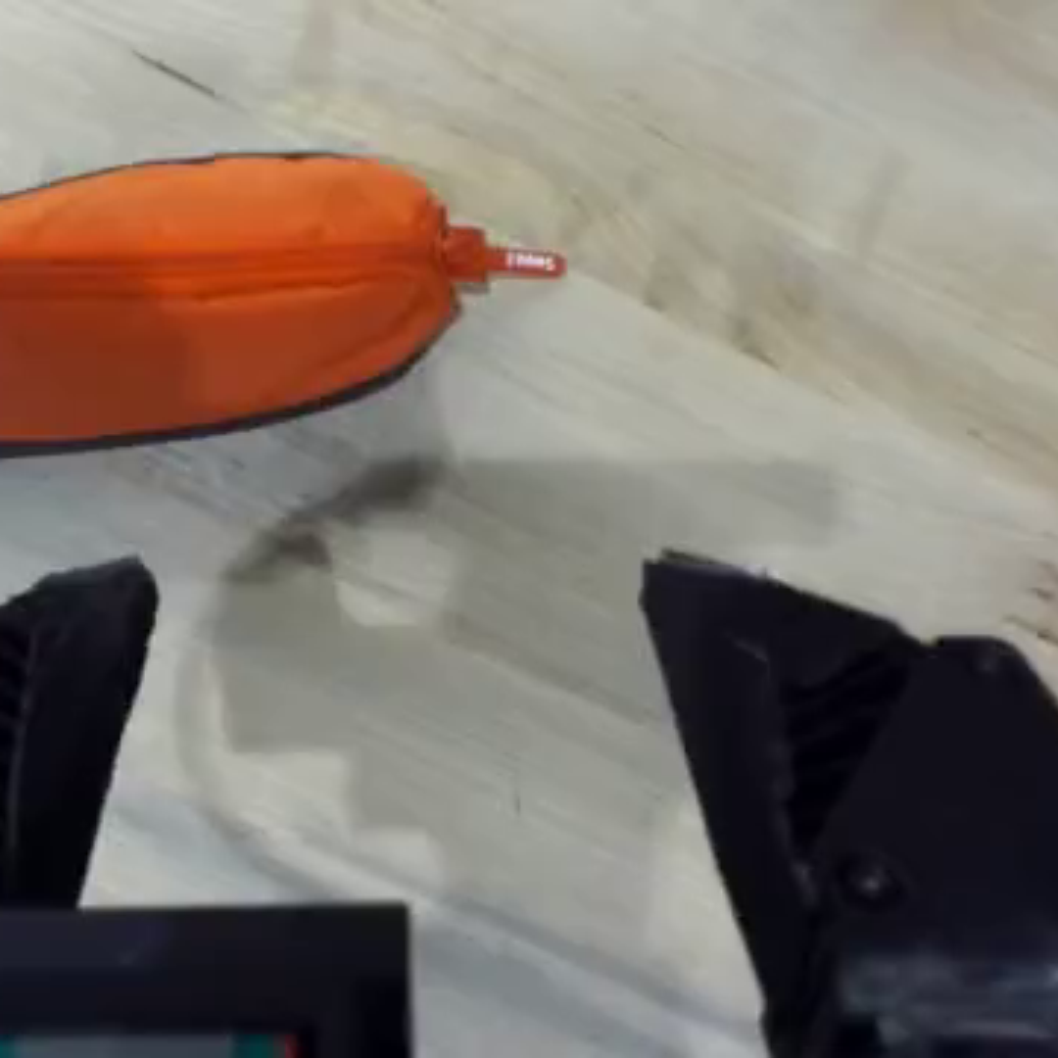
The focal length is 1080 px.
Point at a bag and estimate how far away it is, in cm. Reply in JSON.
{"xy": [166, 298], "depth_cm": 30.5}
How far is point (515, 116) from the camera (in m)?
0.38
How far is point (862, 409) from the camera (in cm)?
38.9
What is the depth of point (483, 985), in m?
0.39
